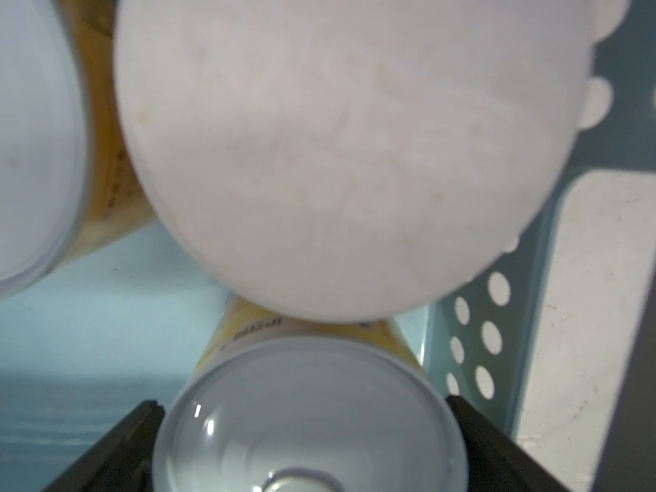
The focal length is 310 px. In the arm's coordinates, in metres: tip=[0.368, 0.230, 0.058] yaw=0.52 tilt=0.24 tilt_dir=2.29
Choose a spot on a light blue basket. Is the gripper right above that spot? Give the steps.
Light blue basket: pixel (0, 386)
Spot straight below the gripper: (300, 414)
Gap right in the image ~ -0.145 m
Gap up in the image ~ -0.025 m (measured in the arm's xy plane; from this camera angle, the point appears above the landing spot)
Image right, in the arm's axes = (cos(yaw), sin(yaw)) = (cos(0.52), sin(0.52)) = (0.868, 0.497)
Image up, in the arm's axes = (-sin(yaw), cos(yaw)) = (-0.497, 0.868)
Move = gap right * image right + gap up * image up = -0.145 * (0.868, 0.497) + (-0.025) * (-0.497, 0.868) = (-0.113, -0.094) m
Goal = tip + move = (0.368, 0.230) + (-0.113, -0.094) = (0.255, 0.136) m
Length of the move = sqrt((-0.113)**2 + (-0.094)**2) = 0.147 m
Lined up (within 0.02 m)? 0.147 >= 0.02, so no
